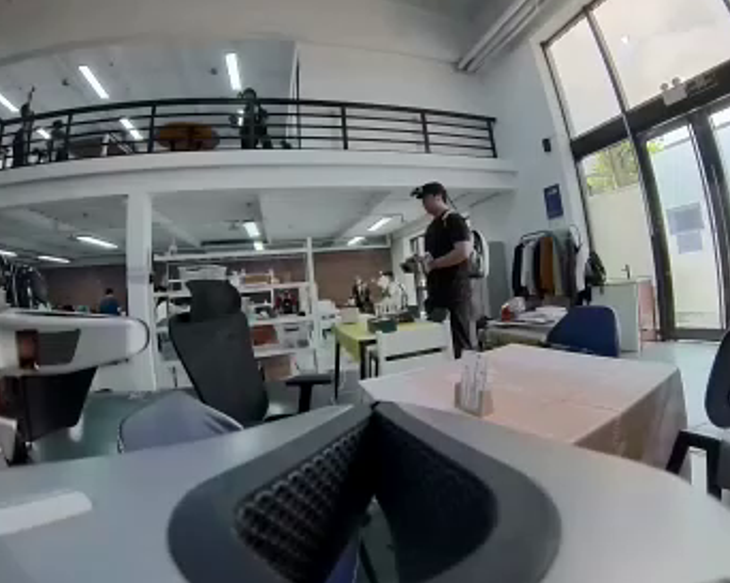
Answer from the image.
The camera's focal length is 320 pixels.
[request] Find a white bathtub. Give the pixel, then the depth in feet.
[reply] white bathtub not found
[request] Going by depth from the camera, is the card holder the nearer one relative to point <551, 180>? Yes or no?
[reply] yes
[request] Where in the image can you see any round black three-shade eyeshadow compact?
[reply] no round black three-shade eyeshadow compact in view
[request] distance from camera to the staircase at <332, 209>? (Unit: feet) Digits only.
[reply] not in this picture
